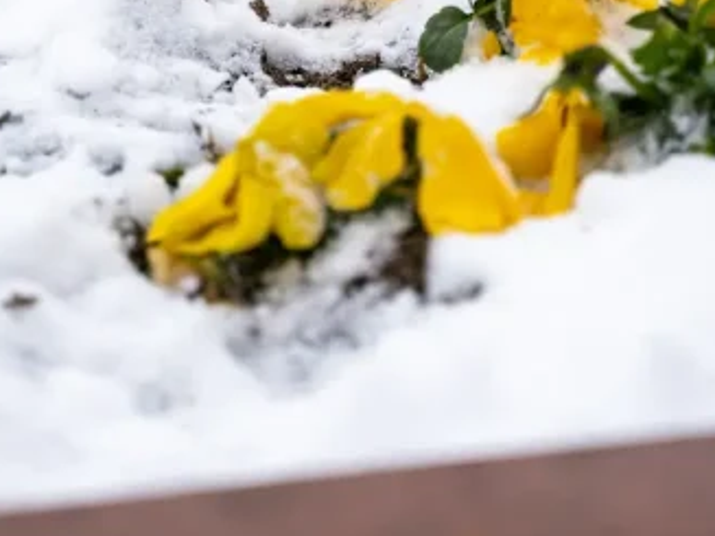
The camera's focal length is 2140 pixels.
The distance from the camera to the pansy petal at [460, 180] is 47.2 cm.
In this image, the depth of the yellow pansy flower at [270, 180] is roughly 48.2 cm.
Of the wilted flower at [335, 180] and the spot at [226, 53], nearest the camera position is the wilted flower at [335, 180].
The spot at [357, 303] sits 47.3 cm from the camera.
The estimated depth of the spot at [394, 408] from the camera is 43.3 cm.
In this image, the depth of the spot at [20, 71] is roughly 55.7 cm.
